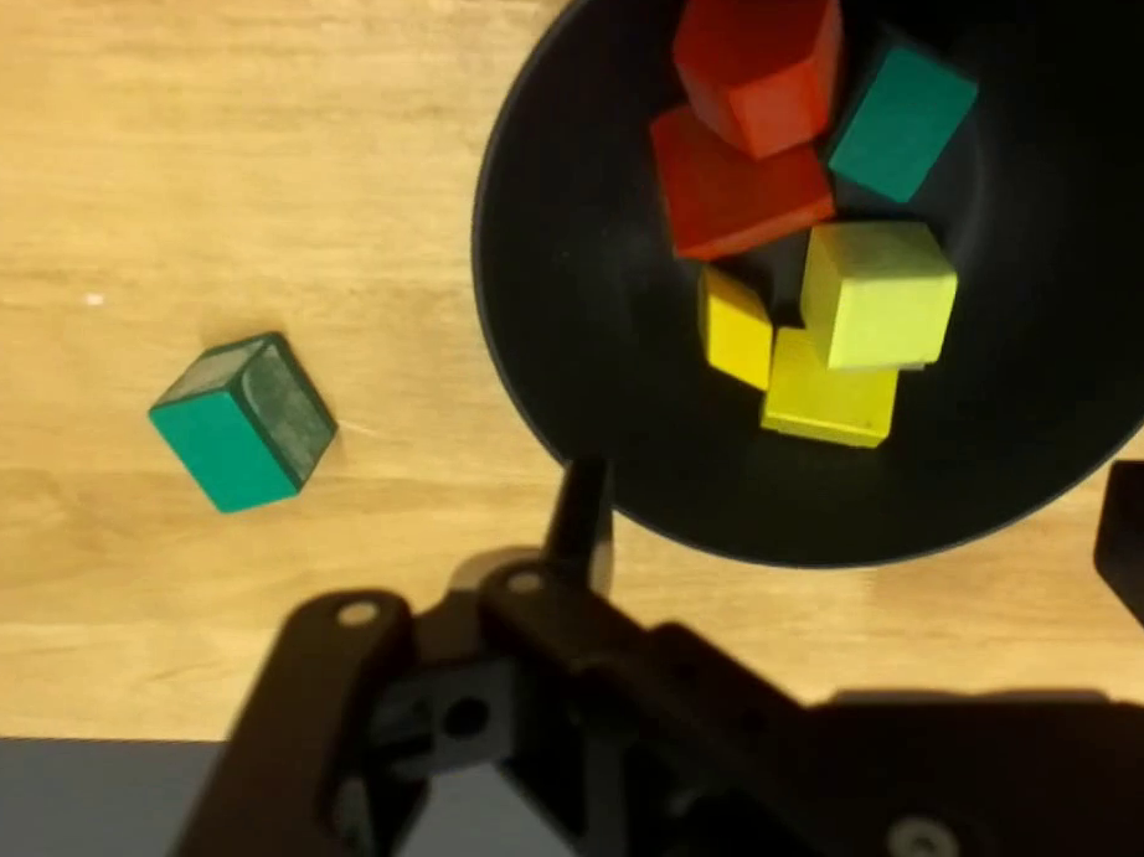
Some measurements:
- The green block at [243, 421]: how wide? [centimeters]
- 4.4 cm wide.
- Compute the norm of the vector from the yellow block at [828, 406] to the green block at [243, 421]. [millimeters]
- Somewhere around 166 mm.
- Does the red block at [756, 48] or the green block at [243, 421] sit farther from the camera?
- Looks like the green block.
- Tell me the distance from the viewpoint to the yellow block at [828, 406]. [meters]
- The camera is 0.256 m from the yellow block at [828, 406].
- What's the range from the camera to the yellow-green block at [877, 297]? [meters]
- It's roughly 0.236 m from the lens.
